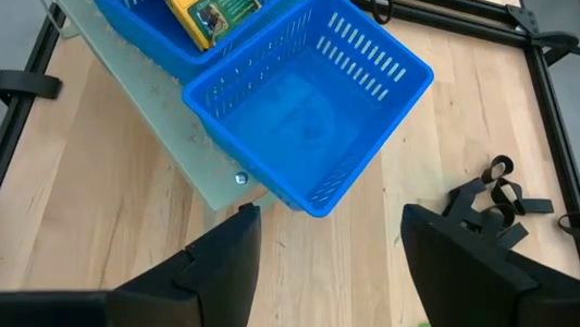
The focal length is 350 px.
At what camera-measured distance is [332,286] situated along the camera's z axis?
1.286ft

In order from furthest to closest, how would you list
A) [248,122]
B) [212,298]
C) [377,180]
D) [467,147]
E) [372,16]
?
[372,16], [467,147], [377,180], [248,122], [212,298]

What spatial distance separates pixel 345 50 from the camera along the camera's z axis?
28.8 cm

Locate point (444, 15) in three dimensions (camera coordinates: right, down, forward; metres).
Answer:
(0.259, -0.247, 0.576)

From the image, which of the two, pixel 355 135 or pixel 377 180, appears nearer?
pixel 355 135

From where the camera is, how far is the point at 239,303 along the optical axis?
82 mm

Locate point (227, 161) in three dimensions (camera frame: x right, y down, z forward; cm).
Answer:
(-4.5, -0.1, 25.6)

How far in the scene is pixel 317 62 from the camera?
0.990 feet

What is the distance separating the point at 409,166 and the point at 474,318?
1.393 feet

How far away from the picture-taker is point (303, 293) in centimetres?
38.2

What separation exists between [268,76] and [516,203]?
409 mm

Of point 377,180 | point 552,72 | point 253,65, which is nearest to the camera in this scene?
point 253,65

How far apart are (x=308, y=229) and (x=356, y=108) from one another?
170mm

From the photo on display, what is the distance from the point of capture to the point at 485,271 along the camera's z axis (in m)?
0.065

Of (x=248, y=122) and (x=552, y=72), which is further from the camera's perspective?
(x=552, y=72)

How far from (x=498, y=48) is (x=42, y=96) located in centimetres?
69.1

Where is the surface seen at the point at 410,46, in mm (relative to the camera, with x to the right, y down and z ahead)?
(194, -188, 555)

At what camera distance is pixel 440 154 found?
49.3cm

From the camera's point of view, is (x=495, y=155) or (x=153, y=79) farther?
(x=495, y=155)

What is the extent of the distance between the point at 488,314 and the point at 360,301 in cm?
35.5

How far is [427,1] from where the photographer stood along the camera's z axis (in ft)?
1.914

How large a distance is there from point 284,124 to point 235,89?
48mm

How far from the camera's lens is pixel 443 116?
20.46 inches
